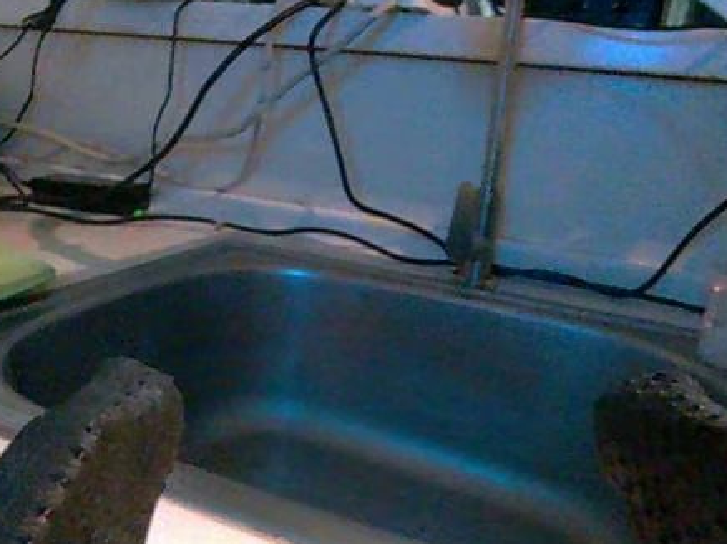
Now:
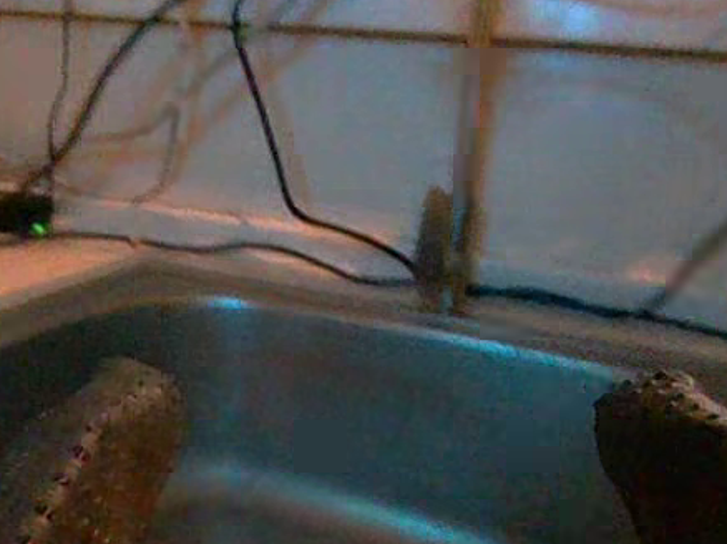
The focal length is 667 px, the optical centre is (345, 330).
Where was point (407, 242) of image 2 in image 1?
[443, 229]
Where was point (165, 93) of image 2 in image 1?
[250, 102]
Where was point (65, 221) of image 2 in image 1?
[162, 205]
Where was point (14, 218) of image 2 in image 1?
[119, 202]
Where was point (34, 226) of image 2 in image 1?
[135, 209]
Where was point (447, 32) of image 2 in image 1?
[480, 57]
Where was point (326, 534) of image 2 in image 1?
[366, 463]
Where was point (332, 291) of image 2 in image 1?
[379, 266]
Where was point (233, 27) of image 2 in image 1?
[309, 49]
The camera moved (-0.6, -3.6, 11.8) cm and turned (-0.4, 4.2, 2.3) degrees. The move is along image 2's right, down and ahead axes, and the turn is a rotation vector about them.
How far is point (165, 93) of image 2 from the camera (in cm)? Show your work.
In image 1: (250, 102)
Lens distortion: small
Without the rotation = (250, 102) rotated by (0.4, -4.2, -2.3) degrees = (190, 99)
Parallax in x = 190 - 165 = 25 px
Pixels from centre = 190 - 345 = -155 px
Depth = (focal length × move right - pixels from centre × move ahead) / parallax = (667 × (-0.6) - (-155) × 11.8) / 25 = (-400.2 - (-1829)) / 25 = 1428.8 / 25 = 57.2 cm
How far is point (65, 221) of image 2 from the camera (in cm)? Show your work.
In image 1: (162, 205)
Lens distortion: small
Without the rotation = (162, 205) rotated by (0.4, -4.2, -2.3) degrees = (103, 206)
Parallax in x = 103 - 65 = 38 px
Pixels from centre = 103 - 345 = -242 px
Depth = (focal length × move right - pixels from centre × move ahead) / parallax = (667 × (-0.6) - (-242) × 11.8) / 38 = (-400.2 - (-2855.6)) / 38 = 2455.4 / 38 = 64.6 cm
